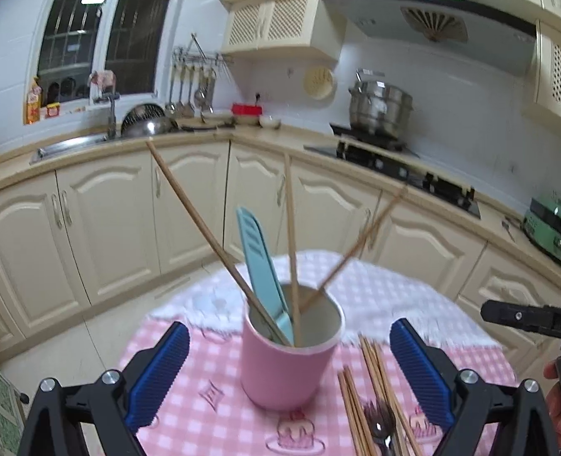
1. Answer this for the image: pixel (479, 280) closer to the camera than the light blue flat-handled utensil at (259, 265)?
no
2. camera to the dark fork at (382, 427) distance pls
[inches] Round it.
I'd estimate 7 in.
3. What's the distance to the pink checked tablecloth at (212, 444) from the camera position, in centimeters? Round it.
Around 16 cm.
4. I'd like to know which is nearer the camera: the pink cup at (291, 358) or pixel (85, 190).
Going with the pink cup at (291, 358).
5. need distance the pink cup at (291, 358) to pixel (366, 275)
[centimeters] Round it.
~31 cm
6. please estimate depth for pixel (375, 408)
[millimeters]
I'd estimate 209 mm.
